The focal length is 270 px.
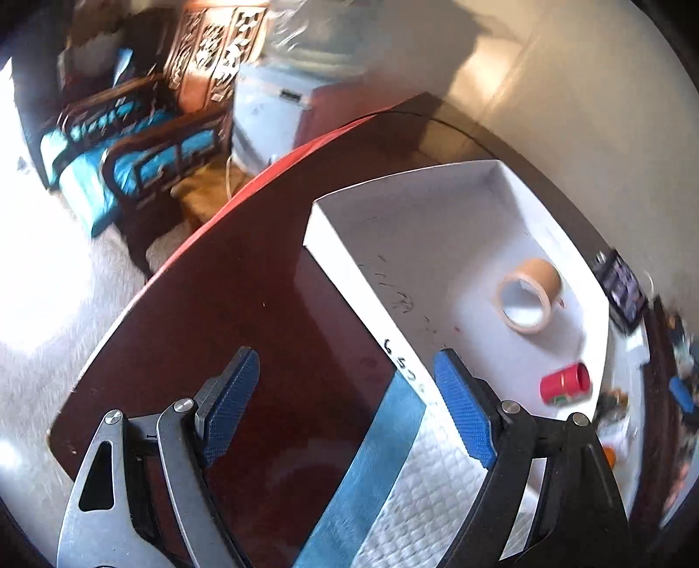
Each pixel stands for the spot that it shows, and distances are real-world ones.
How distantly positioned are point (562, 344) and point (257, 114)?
75.0cm

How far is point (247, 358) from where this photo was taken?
9.7 cm

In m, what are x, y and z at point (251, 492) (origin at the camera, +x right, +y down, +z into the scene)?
(-0.046, 0.100, 0.096)

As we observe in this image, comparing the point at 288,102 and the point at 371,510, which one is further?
the point at 288,102

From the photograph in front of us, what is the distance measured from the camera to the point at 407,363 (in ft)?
0.45

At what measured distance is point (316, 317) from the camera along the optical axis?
0.15 metres

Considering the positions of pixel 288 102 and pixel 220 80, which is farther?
pixel 220 80

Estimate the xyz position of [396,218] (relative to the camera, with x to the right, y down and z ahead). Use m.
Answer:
(0.042, -0.056, 0.218)

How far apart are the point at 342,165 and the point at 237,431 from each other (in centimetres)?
23.2

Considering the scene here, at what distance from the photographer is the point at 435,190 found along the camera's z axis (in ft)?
0.81

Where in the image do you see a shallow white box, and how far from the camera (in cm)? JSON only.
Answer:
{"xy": [420, 210], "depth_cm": 23.4}

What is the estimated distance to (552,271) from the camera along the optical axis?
178 millimetres

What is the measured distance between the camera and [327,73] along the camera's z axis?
0.46 meters

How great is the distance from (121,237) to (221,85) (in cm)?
60.1

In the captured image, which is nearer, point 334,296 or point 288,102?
point 334,296

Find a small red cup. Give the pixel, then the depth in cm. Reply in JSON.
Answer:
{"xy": [566, 385], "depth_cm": 14.1}

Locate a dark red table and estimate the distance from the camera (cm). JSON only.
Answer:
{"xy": [245, 306], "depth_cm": 14.5}

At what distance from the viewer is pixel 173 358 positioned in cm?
11.8

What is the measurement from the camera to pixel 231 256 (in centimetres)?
15.9

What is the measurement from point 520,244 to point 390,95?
60.9 centimetres
